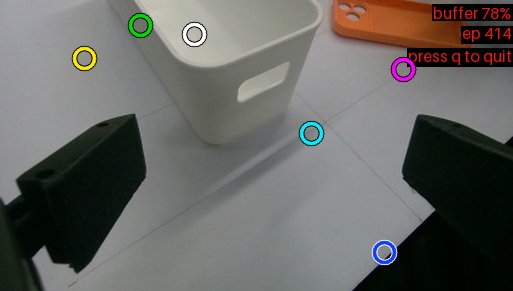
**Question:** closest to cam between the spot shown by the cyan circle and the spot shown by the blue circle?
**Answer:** the spot shown by the blue circle

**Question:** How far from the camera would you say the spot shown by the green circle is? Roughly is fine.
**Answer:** 18 centimetres

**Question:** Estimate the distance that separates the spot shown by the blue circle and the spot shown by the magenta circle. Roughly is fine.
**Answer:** 19 centimetres

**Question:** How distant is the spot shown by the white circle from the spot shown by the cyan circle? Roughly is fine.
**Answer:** 17 centimetres

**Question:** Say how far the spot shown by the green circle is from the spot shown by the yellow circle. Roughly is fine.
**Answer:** 12 centimetres

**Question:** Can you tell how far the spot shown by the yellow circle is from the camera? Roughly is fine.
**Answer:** 25 centimetres

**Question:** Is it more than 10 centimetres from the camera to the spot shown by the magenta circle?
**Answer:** yes

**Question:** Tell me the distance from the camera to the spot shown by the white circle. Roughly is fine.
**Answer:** 28 centimetres

